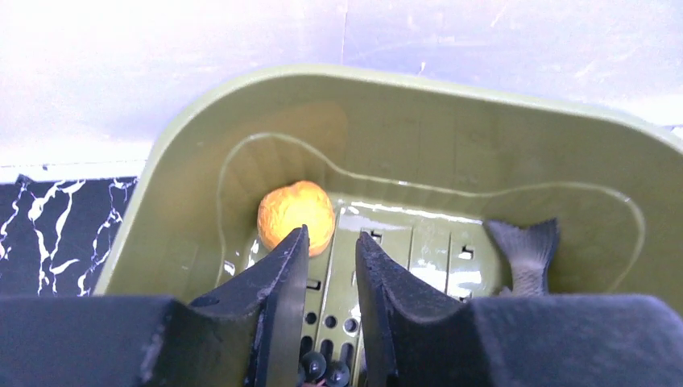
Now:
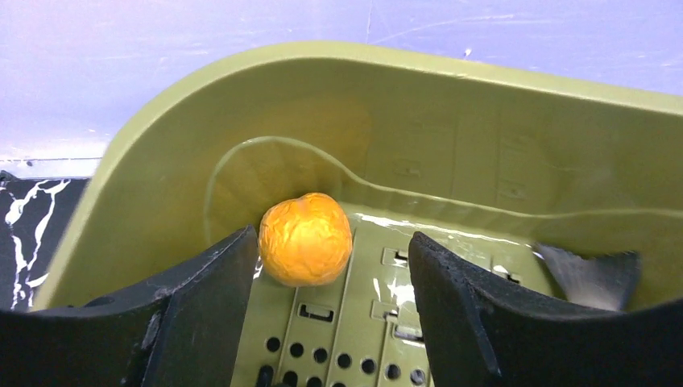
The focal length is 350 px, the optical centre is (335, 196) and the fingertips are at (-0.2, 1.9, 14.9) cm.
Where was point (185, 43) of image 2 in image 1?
[195, 61]
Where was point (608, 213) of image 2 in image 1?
[533, 188]
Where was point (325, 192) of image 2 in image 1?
[311, 179]
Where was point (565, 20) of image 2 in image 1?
[493, 41]
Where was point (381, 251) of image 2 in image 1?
[359, 231]
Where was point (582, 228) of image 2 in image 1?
[519, 203]
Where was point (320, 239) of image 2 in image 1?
[308, 216]
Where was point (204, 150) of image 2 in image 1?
[220, 144]
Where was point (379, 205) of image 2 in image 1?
[356, 191]
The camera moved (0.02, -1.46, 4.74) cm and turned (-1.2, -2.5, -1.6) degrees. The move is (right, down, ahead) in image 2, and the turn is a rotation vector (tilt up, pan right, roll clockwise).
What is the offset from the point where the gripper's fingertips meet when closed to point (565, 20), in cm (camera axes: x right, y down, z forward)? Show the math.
Match in image 1: (493, 41)
Lens distortion: small
Corrected for the turn = (493, 41) rotated by (1.2, 2.5, 1.6) degrees = (518, 34)
Disparity in x = 518 - 565 = -47 px
Pixels from centre = 518 - 335 = 183 px
Depth = (focal length × move right - pixels from centre × move ahead) / disparity = (350 × 0.02 - 183 × 4.74) / (-47) = (7 - 867.42) / (-47) = -860.42 / (-47) = 18.3 cm
Right of the camera ≈ 12.2 cm
Down from the camera ≈ -9.4 cm
From the fingertips = (right, down, depth) - fingertips = (12.2, -9.4, 18.3) - (-0.2, 1.9, 14.9) = (12.4, -11.3, 3.4) cm
Between the fingers? no
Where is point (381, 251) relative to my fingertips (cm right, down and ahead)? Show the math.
Match in image 1: (359, 231)
Lens distortion: small
Corrected for the turn = (359, 231) rotated by (1.2, 2.5, 1.6) degrees = (373, 225)
Disparity in y = 225 - 251 = -26 px
Pixels from centre = 225 - 196 = 29 px
Depth = (focal length × move down - pixels from centre × move ahead) / disparity = (350 × (-1.46) - 29 × 4.74) / (-26) = (-511 - 137.46) / (-26) = -648.46 / (-26) = 24.9 cm
Right of the camera = (x - centre x) × depth / focal length = (381 - 335) × 24.9 / 350 = 3.3 cm
Down from the camera = (y - centre y) × depth / focal length = (251 - 196) × 24.9 / 350 = 3.9 cm
From the fingertips = (right, down, depth) - fingertips = (3.3, 3.9, 24.9) - (-0.2, 1.9, 14.9) = (3.5, 2.0, 10.0) cm
Between the fingers? no
